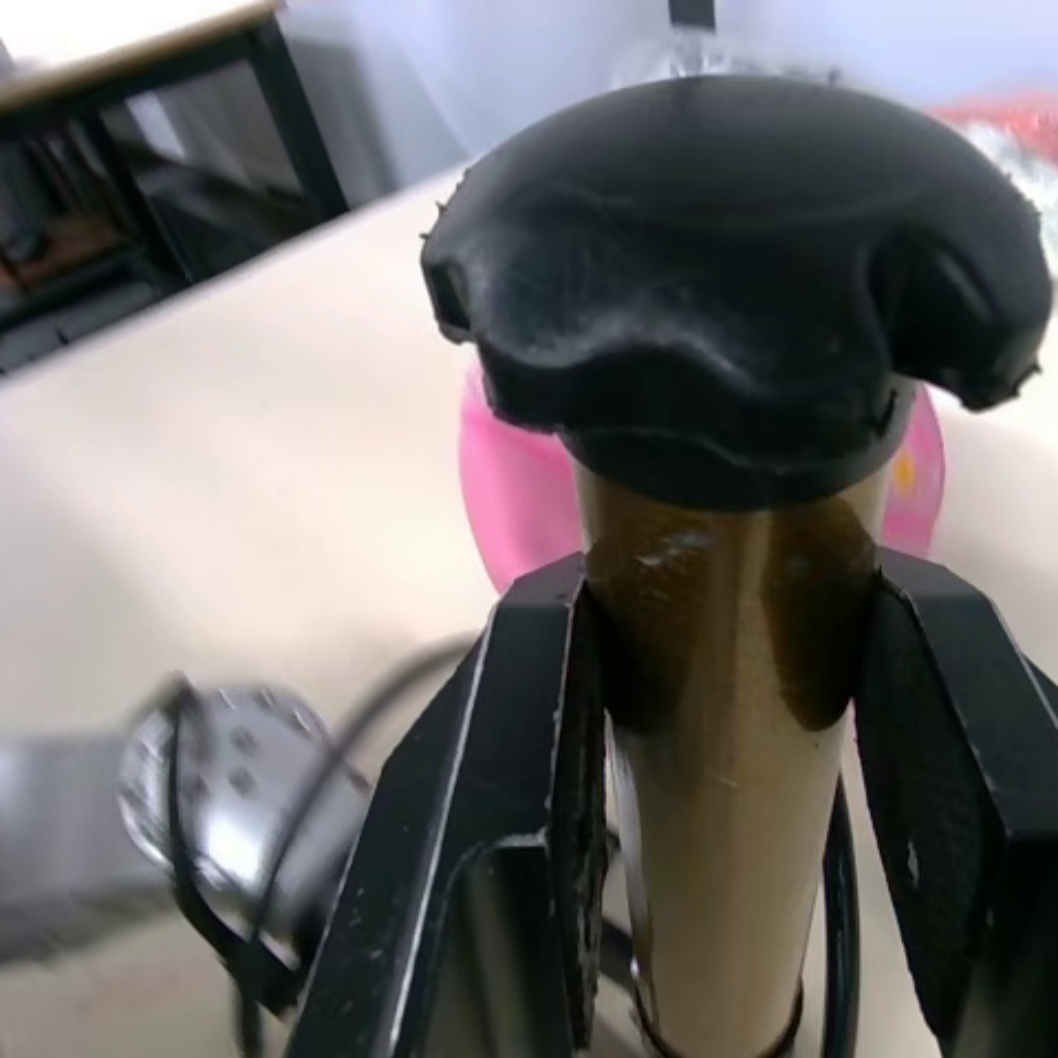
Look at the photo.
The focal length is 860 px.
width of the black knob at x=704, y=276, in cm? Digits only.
4.2
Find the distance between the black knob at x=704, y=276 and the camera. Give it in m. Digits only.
0.058
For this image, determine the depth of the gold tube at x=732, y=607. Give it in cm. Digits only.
7.4
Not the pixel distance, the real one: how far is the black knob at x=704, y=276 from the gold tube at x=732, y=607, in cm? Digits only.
2.9
